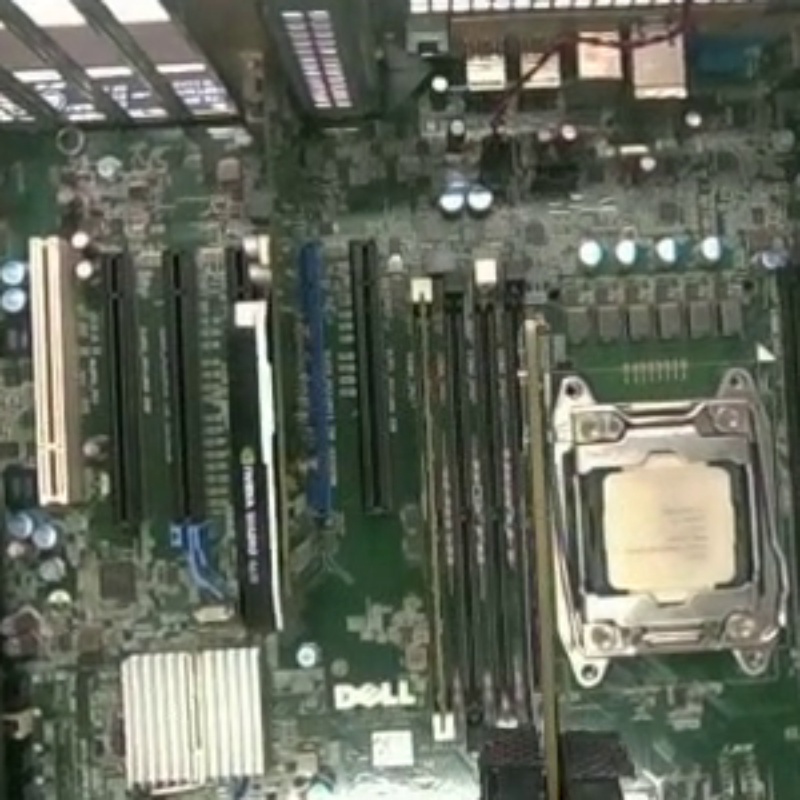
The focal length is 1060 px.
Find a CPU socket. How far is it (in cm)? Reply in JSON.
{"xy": [673, 569], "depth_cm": 34.9}
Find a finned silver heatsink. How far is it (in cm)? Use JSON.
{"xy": [193, 702], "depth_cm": 33.9}
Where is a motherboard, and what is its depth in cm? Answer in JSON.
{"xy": [689, 465], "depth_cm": 35.2}
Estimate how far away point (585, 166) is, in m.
0.36
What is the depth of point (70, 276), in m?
0.35
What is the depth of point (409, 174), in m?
0.36
